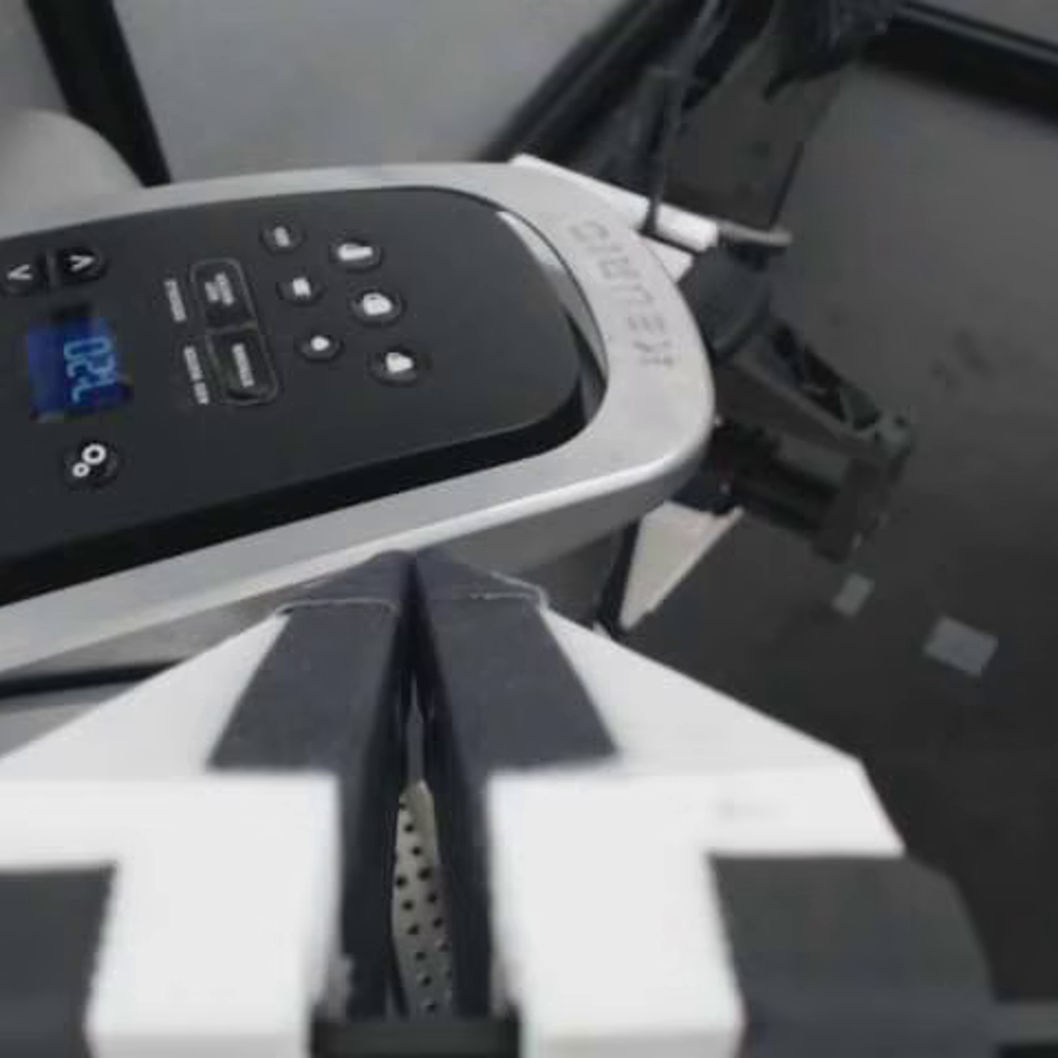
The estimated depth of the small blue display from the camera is ten inches.
